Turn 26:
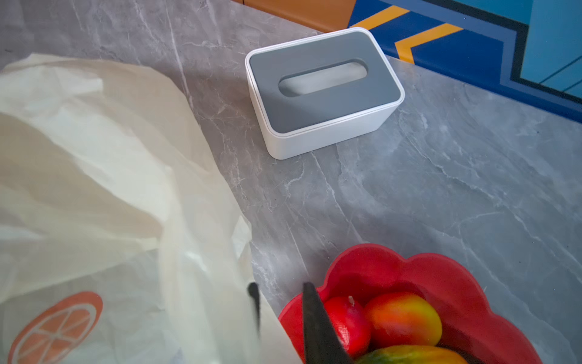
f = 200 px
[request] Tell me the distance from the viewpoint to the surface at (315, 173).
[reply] The surface at (315, 173) sits about 0.280 meters away.
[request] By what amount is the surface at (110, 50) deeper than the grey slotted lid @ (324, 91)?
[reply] Something like 0.074 meters.
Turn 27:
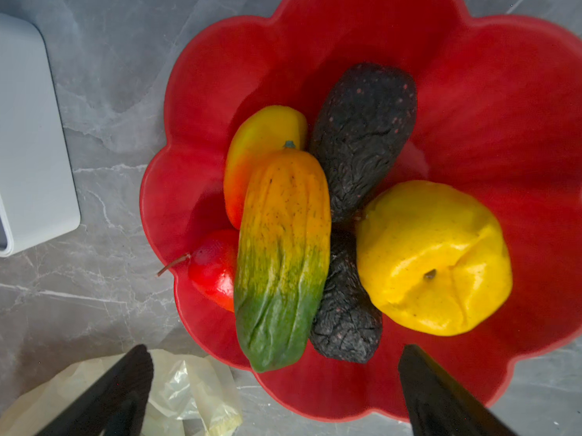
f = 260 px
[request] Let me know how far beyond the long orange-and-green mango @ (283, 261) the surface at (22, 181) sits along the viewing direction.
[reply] by 0.080 meters
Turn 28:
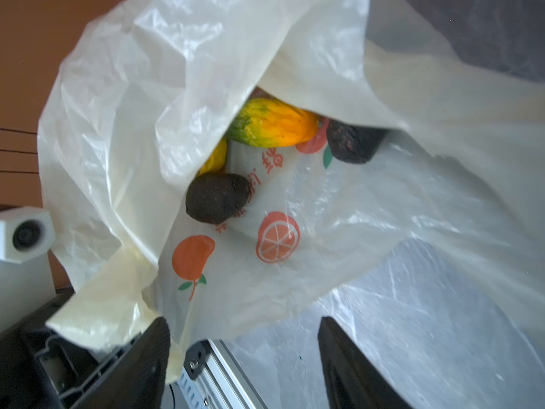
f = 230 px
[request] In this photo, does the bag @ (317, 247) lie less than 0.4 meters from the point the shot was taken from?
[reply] yes
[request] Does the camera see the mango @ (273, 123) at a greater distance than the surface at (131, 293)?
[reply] yes
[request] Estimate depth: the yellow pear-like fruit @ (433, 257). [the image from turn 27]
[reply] It's roughly 0.124 meters from the lens.
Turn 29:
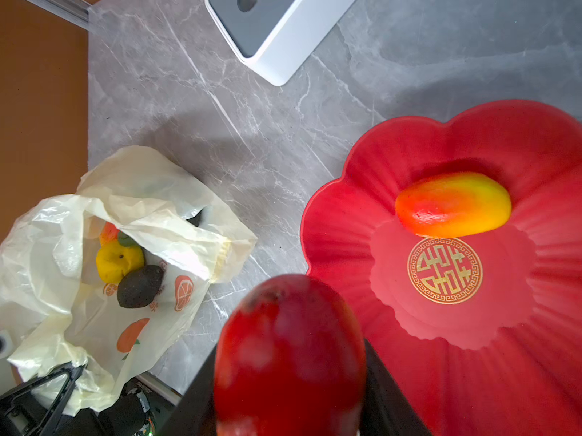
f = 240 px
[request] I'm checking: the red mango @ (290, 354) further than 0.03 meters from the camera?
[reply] yes
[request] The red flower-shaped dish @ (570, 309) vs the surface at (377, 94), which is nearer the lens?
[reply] The red flower-shaped dish @ (570, 309) is closer to the camera.
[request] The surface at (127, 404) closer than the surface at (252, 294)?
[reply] no
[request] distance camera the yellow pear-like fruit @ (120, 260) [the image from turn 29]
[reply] Maybe 0.443 meters.
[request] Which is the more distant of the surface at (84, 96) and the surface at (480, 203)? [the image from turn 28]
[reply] It would be the surface at (480, 203).
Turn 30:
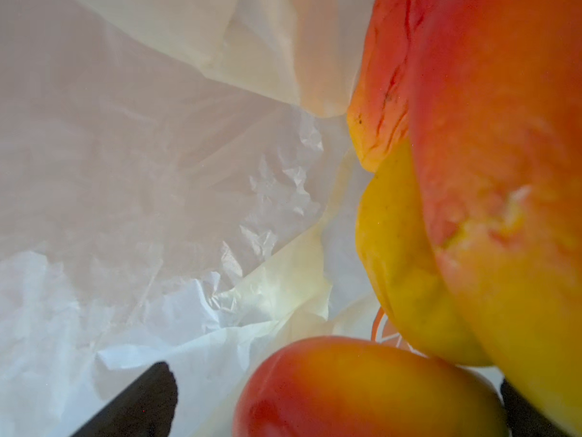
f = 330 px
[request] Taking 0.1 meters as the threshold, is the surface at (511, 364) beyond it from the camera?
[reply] no
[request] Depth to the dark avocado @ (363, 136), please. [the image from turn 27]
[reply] Around 0.127 meters.
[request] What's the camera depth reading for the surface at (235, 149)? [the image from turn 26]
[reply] Depth: 0.284 meters.
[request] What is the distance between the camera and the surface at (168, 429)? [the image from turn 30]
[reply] Close to 0.102 meters.
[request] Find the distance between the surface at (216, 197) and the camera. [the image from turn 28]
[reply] The surface at (216, 197) sits about 0.244 meters away.
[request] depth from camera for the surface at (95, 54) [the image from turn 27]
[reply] Estimated at 0.204 meters.
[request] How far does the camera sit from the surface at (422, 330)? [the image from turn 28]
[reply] I'd say 0.188 meters.
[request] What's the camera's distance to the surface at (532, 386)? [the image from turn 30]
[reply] Roughly 0.056 meters.
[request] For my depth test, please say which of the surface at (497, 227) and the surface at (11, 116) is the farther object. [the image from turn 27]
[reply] Farther: the surface at (11, 116)
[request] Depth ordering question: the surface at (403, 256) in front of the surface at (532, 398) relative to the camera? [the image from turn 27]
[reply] yes
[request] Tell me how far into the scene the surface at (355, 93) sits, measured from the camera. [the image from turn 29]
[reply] 0.260 meters.
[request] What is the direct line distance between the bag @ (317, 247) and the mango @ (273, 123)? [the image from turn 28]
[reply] My estimate is 0.118 meters.
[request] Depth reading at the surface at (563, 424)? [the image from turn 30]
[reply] That's 0.057 meters.
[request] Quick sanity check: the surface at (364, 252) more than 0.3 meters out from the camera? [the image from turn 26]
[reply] no
